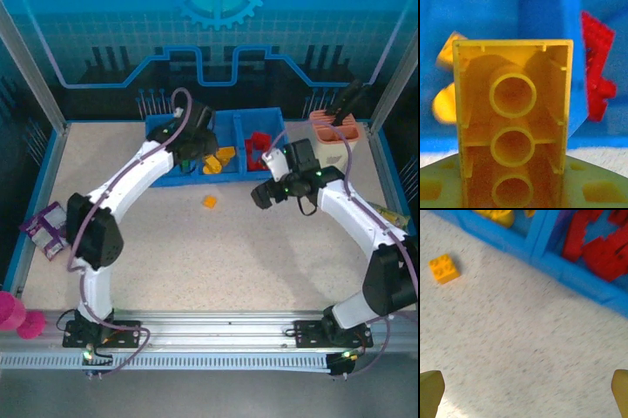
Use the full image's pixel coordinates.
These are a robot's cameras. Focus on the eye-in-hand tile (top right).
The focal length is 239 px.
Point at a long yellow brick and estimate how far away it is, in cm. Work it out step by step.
Pixel: (512, 118)
Edge pixels: (457, 133), (567, 133)
Apparent size = 567 - 457 = 110 px
True size: about 3.1 cm
Distance from the camera = focal length * true size / apparent size = 239 * 3.1 / 110 = 6.7 cm
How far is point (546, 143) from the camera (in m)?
0.08
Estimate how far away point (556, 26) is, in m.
0.25
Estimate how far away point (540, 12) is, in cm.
28.3
